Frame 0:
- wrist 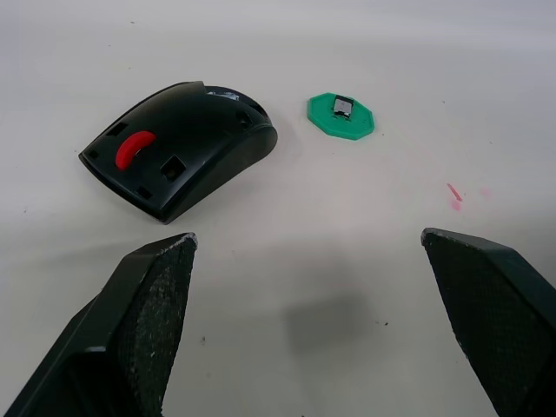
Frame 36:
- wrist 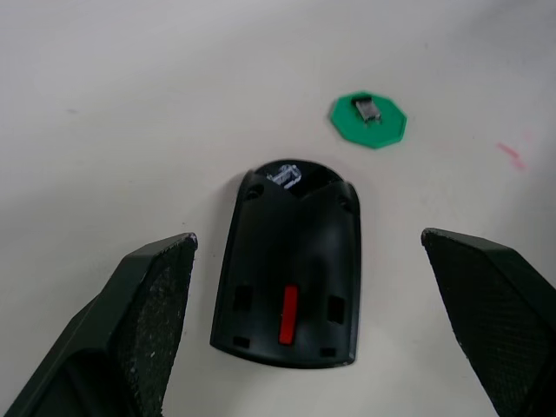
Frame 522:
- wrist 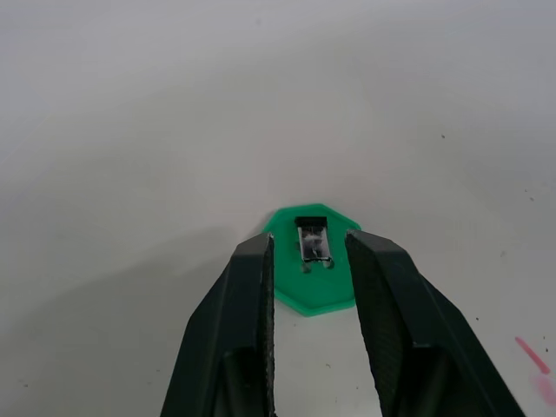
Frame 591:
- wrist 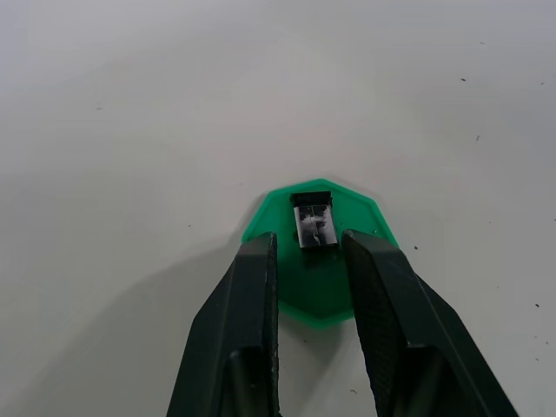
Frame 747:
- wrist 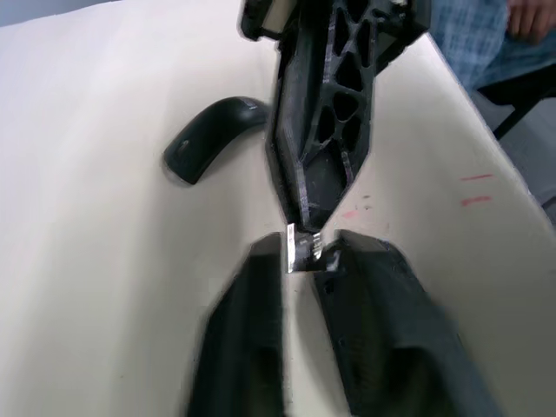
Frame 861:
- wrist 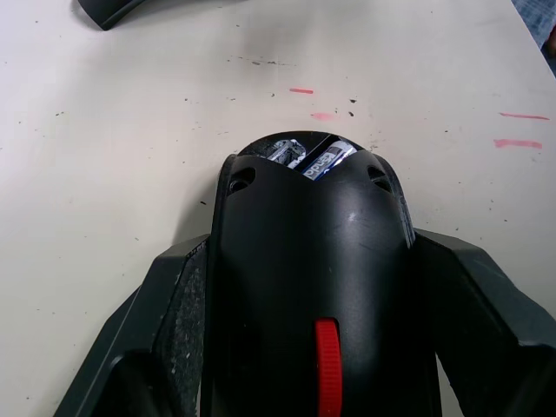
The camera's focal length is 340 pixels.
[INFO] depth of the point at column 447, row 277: 74 mm
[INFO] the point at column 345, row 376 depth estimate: 71 mm
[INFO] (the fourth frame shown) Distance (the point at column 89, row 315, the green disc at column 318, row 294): 67 mm
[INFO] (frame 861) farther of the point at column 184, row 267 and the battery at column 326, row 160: the battery at column 326, row 160
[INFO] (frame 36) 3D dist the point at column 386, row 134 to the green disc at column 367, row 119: 15 mm
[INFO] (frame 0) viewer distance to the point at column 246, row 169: 186 mm
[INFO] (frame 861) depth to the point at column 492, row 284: 63 mm
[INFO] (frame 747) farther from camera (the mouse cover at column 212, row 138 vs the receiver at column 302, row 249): the mouse cover
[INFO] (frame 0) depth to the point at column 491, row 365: 71 mm
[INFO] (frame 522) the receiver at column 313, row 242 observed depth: 138 mm
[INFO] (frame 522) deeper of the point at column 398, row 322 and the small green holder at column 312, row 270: the small green holder at column 312, row 270
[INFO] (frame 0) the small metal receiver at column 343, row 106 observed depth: 230 mm
